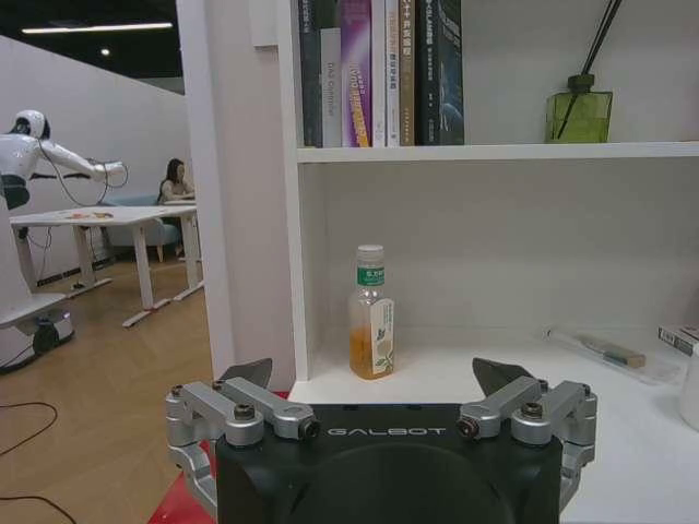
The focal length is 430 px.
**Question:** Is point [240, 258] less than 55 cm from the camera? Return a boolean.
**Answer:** false

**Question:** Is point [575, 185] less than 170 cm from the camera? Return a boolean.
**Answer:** true

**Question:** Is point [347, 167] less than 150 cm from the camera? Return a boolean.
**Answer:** true

